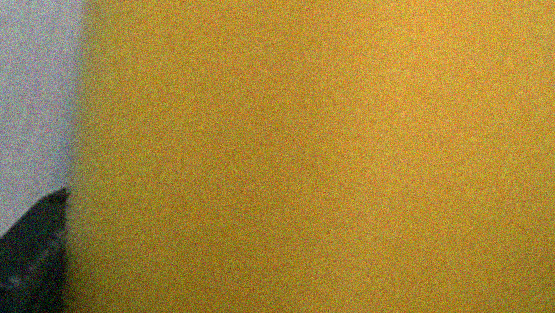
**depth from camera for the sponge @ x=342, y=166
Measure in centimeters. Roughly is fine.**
7 centimetres.

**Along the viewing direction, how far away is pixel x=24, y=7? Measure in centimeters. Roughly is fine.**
15 centimetres.

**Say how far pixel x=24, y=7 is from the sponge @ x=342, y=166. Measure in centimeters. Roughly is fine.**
11 centimetres.

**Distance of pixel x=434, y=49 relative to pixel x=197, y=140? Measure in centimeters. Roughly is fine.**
3 centimetres.

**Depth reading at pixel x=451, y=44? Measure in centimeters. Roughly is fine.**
7 centimetres.

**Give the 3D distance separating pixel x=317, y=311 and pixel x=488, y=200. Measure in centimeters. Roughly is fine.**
2 centimetres.

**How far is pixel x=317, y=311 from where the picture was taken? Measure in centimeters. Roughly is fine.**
7 centimetres.

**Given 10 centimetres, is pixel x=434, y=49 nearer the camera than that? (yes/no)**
Yes.

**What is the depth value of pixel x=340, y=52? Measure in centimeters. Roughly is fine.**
7 centimetres.

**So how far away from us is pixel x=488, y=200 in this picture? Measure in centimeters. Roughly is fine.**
7 centimetres.

